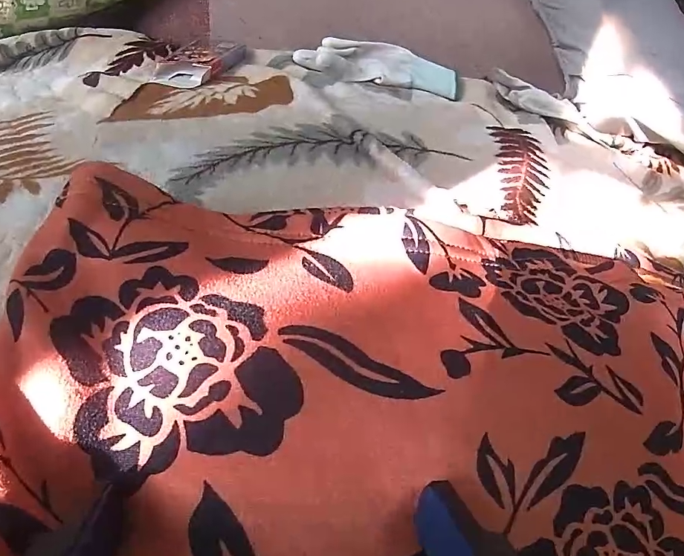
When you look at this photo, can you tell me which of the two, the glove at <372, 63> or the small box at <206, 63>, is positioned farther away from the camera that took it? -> the glove
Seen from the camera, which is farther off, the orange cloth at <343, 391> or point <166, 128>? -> point <166, 128>
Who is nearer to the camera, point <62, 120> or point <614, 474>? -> point <614, 474>
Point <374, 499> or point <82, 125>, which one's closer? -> point <374, 499>
